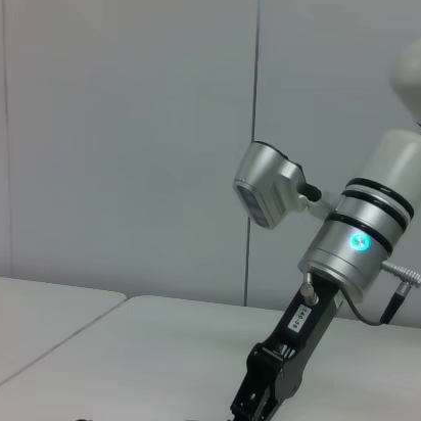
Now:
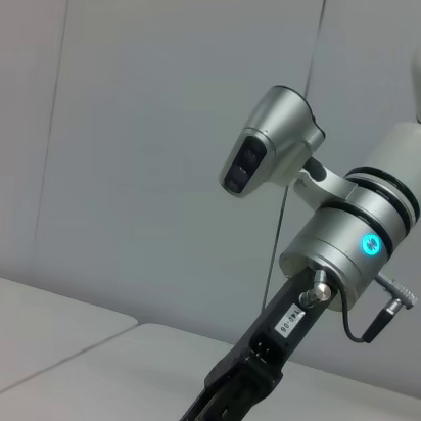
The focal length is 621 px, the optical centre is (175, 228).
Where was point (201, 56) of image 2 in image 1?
[146, 18]
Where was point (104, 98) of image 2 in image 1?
[55, 77]
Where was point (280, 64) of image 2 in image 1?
[227, 14]
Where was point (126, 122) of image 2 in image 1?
[81, 97]
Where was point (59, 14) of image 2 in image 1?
out of view
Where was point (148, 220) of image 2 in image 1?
[120, 193]
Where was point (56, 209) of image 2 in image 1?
[27, 197]
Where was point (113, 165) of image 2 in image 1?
[76, 143]
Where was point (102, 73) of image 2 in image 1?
[49, 51]
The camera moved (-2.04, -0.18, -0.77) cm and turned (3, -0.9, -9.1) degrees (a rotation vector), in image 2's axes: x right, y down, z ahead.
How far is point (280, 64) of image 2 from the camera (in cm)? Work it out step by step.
Match in image 1: (227, 14)
Lens distortion: small
Without the rotation = (227, 14) rotated by (-3, 0.9, 9.1) degrees = (266, 61)
Parallax in x = 266 − 280 = -14 px
Pixels from centre = 266 − 175 = 91 px
Depth = (focal length × move right − pixels from centre × move ahead) ÷ parallax = (621 × (-2.04) − 91 × (-0.77)) ÷ (-14) = (-1266.84 − (-70.07)) ÷ (-14) = -1196.77 ÷ (-14) = 85.5 cm
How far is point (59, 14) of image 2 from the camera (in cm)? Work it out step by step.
Match in image 1: out of view, so can't triangulate
Depth by eye ≈ 93.4 cm
